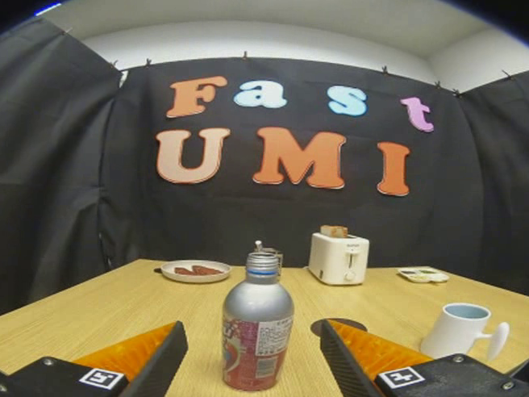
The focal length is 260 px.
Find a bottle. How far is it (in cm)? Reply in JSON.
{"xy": [257, 323], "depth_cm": 21.8}
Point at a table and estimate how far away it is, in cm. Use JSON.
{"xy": [111, 309], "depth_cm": 45.8}
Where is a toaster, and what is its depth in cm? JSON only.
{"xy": [339, 257], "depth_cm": 63.2}
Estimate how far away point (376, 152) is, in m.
0.817
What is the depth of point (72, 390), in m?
0.060
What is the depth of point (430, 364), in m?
0.071
